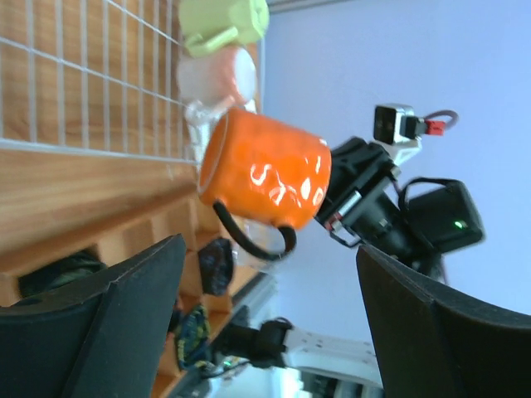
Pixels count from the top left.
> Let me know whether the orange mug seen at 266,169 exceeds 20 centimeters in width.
no
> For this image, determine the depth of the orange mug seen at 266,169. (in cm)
I'd say 23.7 centimeters.
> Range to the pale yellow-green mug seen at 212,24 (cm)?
Its depth is about 44.8 centimeters.
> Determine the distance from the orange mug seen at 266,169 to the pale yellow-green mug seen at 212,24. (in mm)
approx 317 millimeters
